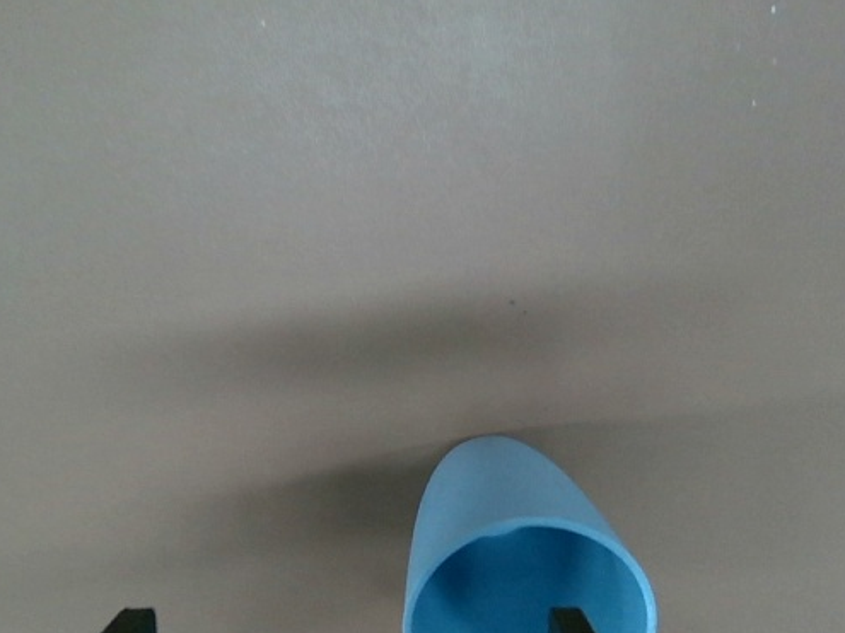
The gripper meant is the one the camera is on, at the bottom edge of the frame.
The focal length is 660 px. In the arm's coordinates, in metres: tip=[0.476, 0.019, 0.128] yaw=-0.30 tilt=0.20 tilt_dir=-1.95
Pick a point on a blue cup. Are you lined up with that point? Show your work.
Blue cup: pixel (483, 608)
Where the gripper would land: (375, 441)
Gap right in the picture: about 0.042 m
Gap up in the picture: about -0.058 m
Picture right, in the arm's axes = (cos(yaw), sin(yaw)) = (cos(-0.30), sin(-0.30)) = (0.955, -0.296)
Picture up, in the arm's axes = (-sin(yaw), cos(yaw)) = (0.296, 0.955)
Move = gap right * picture right + gap up * picture up = 0.042 * (0.955, -0.296) + (-0.058) * (0.296, 0.955) = (0.023, -0.068) m
Target = tip + move = (0.476, 0.019) + (0.023, -0.068) = (0.499, -0.049) m
Distance to move = sqrt(0.023^2 + (-0.068)^2) = 0.072 m
Lined up (within 0.02 m)? 0.072 >= 0.02, so no
